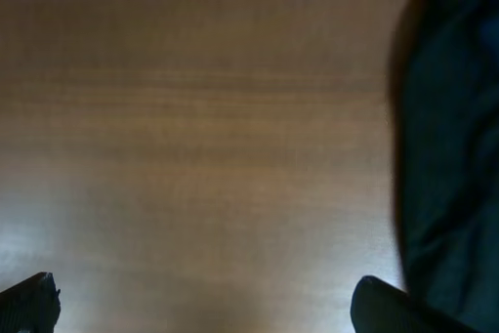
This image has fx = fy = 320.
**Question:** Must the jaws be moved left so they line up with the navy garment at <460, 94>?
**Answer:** no

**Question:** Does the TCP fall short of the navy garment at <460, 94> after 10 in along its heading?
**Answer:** no

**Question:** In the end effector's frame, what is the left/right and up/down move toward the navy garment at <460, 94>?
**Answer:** 7.9 in to the right, then 1.0 in up

